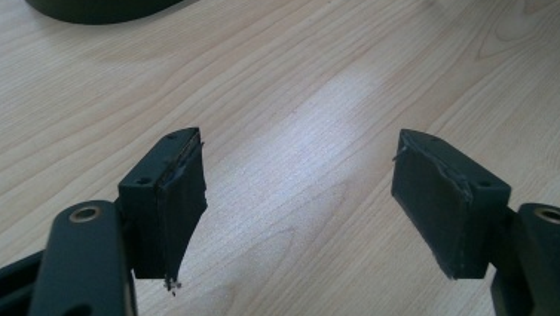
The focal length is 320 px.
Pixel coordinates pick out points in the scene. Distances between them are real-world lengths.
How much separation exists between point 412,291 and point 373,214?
0.04 meters

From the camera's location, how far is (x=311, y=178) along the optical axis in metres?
0.18

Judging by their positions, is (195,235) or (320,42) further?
(320,42)

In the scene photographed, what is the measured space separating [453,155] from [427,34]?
181 millimetres

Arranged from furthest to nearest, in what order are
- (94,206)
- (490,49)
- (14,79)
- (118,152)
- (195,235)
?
(490,49) > (14,79) > (118,152) > (195,235) > (94,206)

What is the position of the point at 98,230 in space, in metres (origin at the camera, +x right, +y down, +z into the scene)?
(-0.037, 0.015, 0.066)

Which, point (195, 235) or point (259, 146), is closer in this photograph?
point (195, 235)

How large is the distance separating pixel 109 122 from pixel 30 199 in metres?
0.06

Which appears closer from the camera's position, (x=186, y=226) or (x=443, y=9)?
(x=186, y=226)

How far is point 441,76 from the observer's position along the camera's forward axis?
0.706 feet

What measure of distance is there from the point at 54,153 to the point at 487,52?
0.29m

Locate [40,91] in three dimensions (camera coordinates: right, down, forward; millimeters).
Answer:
(-149, -42, 199)

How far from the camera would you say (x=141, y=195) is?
0.07 meters

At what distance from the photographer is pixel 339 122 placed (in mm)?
195

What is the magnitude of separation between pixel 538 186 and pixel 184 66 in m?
0.22

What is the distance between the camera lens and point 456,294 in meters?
0.15

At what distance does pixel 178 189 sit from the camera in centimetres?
8.7

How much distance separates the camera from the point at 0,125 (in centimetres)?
18.7

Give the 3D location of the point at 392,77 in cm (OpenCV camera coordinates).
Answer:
(7.5, -5.3, 21.4)

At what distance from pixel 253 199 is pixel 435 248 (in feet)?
0.33

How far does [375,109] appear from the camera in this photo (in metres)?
0.20

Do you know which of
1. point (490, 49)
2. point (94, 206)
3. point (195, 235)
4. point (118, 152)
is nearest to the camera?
point (94, 206)

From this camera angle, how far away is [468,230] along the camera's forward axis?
0.08 metres
